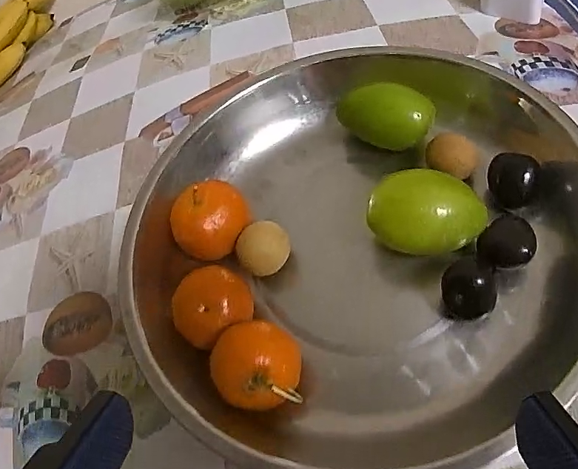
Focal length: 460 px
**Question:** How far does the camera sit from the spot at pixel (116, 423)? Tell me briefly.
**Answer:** Seen from the camera, the spot at pixel (116, 423) lies at a depth of 3.8in.

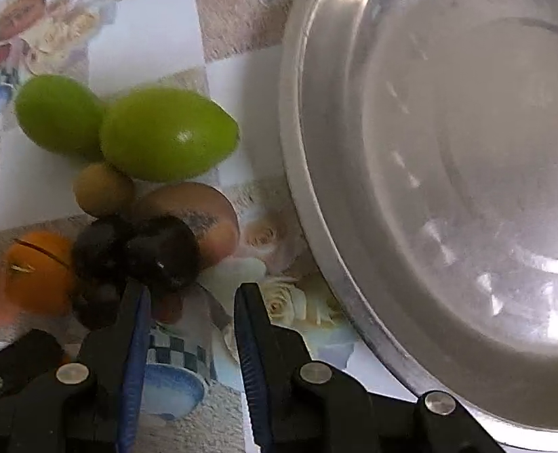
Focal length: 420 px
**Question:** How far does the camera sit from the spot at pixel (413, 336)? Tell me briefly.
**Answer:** Seen from the camera, the spot at pixel (413, 336) lies at a depth of 4.9in.

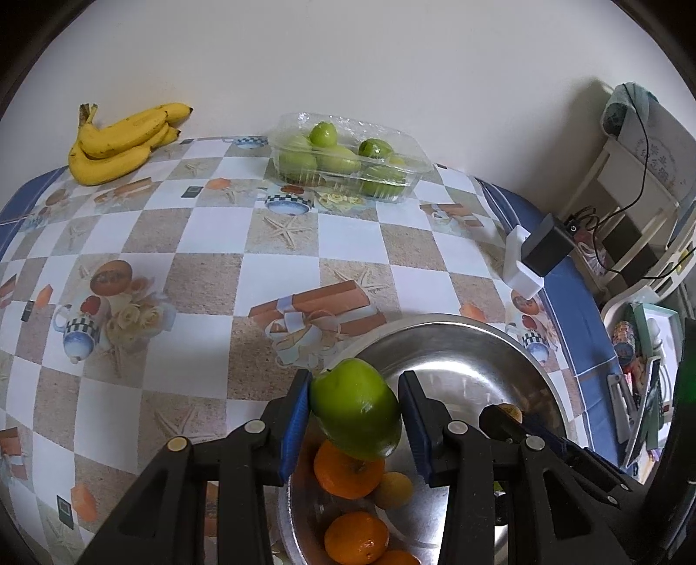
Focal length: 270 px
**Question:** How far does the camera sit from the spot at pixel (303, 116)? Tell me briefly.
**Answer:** Seen from the camera, the spot at pixel (303, 116) lies at a depth of 11.8in.

